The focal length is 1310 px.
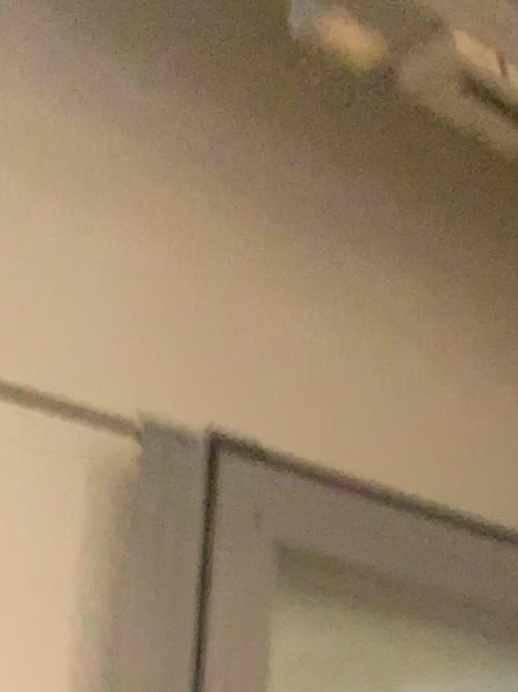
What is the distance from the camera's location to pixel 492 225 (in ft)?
5.06

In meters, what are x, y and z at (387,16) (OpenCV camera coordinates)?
(0.09, -0.23, 0.94)

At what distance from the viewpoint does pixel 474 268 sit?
1.50 meters

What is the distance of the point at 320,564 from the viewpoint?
47.8 inches

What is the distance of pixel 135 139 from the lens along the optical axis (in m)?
1.23

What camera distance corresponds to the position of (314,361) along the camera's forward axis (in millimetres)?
1303

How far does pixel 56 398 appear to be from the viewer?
109 cm

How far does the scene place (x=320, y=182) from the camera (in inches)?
54.2

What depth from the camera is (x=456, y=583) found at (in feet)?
4.22

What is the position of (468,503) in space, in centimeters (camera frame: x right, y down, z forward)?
(22, 17, 137)

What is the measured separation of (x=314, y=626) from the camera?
48.3 inches
